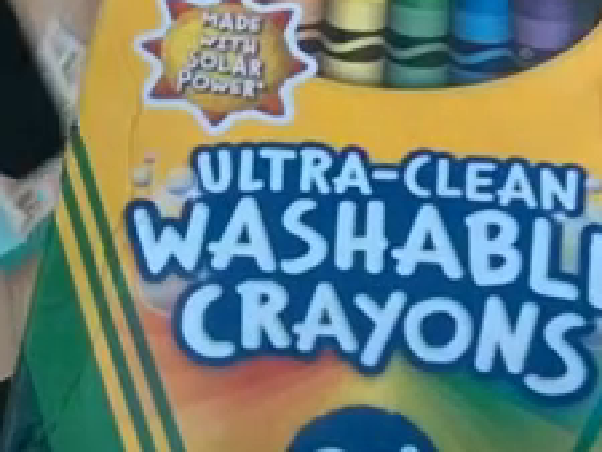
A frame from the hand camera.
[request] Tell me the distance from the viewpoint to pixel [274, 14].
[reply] Close to 0.107 m.
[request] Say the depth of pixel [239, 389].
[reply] That's 0.085 m.
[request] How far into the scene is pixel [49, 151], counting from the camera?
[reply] It's 0.145 m away.
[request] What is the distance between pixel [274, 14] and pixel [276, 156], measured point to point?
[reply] I'd say 0.020 m.
